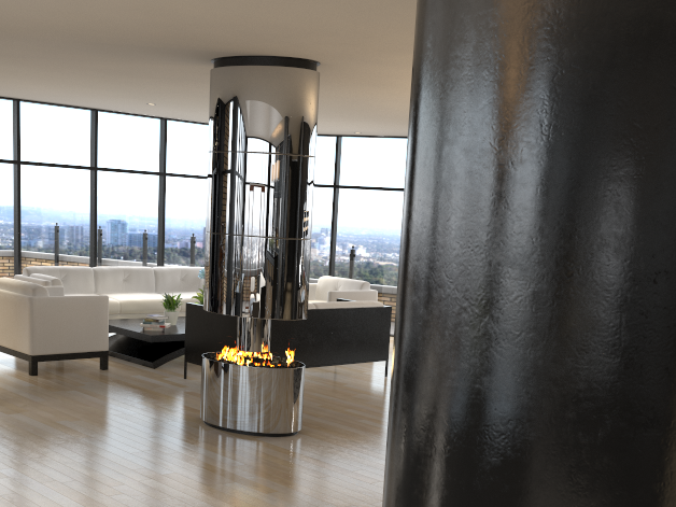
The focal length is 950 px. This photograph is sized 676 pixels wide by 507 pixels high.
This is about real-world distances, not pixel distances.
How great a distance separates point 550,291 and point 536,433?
309 millimetres

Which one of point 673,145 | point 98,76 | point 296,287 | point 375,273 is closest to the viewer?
point 673,145

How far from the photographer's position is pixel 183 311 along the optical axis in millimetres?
11932

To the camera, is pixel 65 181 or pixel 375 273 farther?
pixel 375 273

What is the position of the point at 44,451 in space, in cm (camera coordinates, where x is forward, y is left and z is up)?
(629, 198, -132)

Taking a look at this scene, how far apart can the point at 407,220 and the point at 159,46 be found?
498 cm

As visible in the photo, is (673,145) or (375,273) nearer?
(673,145)

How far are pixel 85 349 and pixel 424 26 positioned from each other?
7730mm

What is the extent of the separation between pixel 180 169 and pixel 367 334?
14.3 feet

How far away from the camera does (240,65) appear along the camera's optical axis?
702 cm

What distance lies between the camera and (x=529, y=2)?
2.02 m

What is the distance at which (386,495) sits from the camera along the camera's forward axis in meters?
2.27

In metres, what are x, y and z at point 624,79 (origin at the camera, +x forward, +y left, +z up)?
(1.98, -0.58, 0.35)

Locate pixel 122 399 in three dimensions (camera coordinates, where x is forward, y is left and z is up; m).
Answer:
(8.09, 1.86, -1.25)

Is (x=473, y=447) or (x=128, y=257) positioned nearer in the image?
(x=473, y=447)

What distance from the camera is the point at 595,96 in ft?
6.51

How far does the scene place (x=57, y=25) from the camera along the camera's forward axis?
6230 millimetres

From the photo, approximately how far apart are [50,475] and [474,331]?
4388 millimetres

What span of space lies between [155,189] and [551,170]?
36.1 feet

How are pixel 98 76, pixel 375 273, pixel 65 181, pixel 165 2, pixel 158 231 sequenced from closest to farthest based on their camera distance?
pixel 165 2 → pixel 98 76 → pixel 65 181 → pixel 158 231 → pixel 375 273

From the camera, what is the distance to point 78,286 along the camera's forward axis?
37.8 ft

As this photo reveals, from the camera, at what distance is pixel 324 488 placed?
19.0 feet

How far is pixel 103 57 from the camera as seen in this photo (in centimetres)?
752
